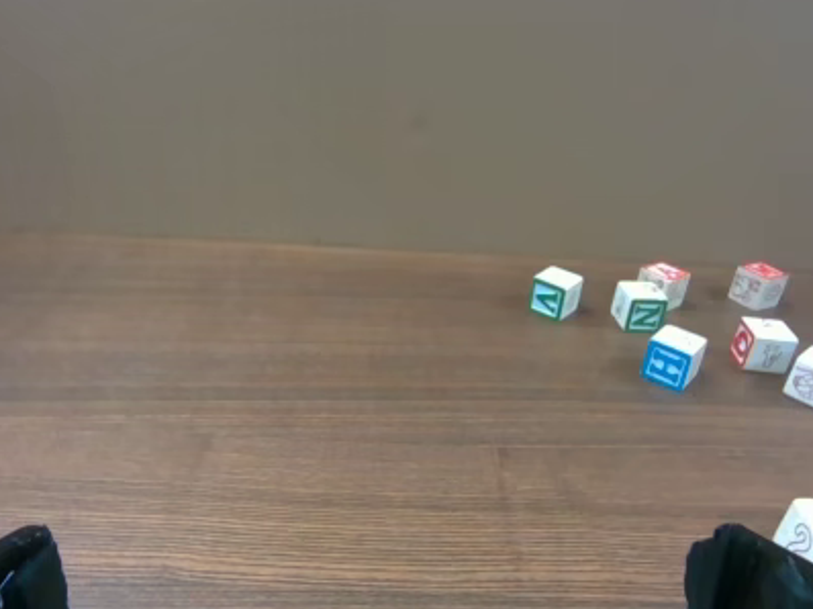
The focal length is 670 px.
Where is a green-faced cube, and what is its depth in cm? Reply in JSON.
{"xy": [638, 307], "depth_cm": 50.5}
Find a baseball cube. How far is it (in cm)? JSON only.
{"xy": [764, 344], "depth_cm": 46.1}
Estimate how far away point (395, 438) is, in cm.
38.6
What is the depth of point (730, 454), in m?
0.389
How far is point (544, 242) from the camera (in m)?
0.626
